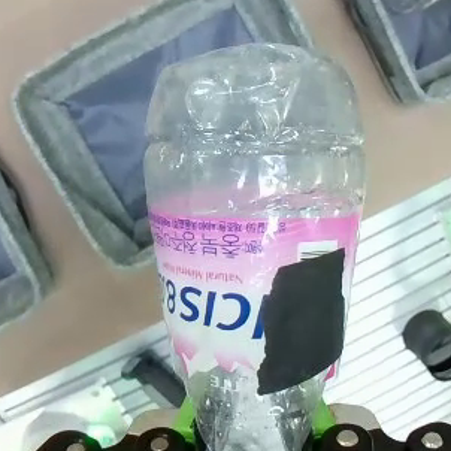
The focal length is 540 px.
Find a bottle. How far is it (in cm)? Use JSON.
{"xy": [254, 169], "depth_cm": 9.6}
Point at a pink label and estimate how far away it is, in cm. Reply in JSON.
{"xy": [218, 266], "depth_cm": 10.1}
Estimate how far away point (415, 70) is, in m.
0.584
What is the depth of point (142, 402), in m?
0.816
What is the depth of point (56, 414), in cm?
81.2
